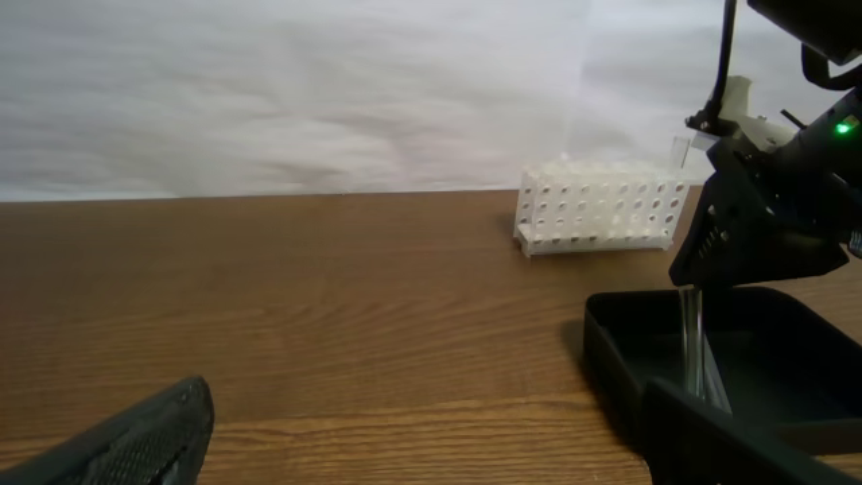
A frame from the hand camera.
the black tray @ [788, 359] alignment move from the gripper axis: 286 millimetres right, 167 millimetres down
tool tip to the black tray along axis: 222 millimetres
